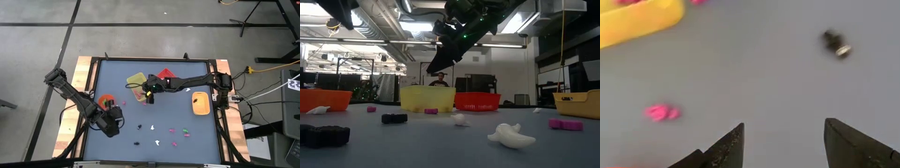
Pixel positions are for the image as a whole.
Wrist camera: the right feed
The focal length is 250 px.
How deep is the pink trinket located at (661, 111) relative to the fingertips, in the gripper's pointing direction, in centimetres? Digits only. 13.6
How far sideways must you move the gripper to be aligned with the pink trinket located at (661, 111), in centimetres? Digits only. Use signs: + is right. -10.9
